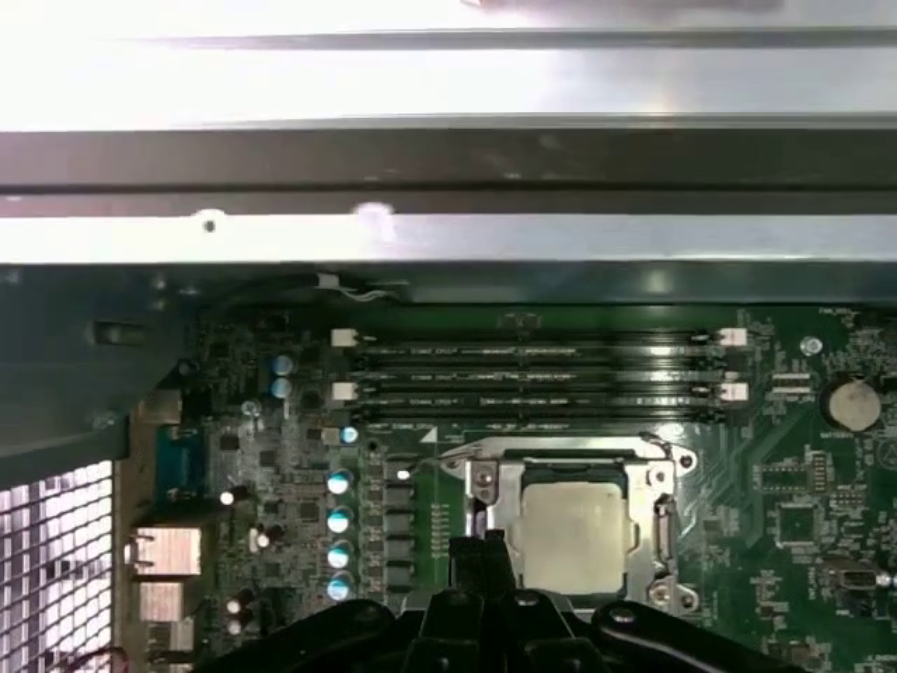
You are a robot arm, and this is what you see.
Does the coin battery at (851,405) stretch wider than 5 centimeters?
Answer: no
